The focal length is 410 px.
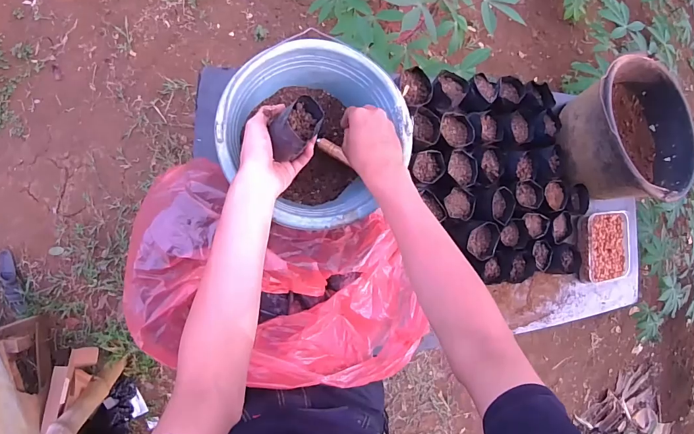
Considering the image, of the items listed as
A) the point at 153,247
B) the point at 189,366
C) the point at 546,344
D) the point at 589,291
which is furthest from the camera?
the point at 546,344

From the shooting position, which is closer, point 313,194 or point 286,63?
point 286,63

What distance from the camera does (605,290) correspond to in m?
0.806

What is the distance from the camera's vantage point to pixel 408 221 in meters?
0.457

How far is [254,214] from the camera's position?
451 mm

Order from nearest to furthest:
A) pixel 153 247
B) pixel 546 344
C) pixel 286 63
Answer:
pixel 153 247
pixel 286 63
pixel 546 344

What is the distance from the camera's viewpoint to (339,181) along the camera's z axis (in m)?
0.622

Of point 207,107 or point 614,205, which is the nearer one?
point 207,107

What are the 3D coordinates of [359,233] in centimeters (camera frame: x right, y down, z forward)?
(1.8, 2.5, 59.2)

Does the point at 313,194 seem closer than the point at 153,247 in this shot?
No

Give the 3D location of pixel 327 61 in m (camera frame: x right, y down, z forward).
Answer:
(-0.025, -0.220, 0.548)

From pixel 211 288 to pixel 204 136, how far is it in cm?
31.4

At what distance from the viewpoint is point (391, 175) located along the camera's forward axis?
0.489m

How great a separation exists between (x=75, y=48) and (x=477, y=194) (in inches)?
63.67

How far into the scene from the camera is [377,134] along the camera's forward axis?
0.508 m

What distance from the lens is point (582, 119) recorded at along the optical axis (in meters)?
0.672

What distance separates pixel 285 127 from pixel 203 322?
24.1cm

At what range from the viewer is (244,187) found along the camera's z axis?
1.485ft

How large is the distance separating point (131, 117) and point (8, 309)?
3.071 ft

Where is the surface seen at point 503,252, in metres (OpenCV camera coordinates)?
(0.276, 0.067, 0.676)

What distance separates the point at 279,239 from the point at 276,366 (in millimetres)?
179

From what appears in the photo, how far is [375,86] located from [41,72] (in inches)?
60.56

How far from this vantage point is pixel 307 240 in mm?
573
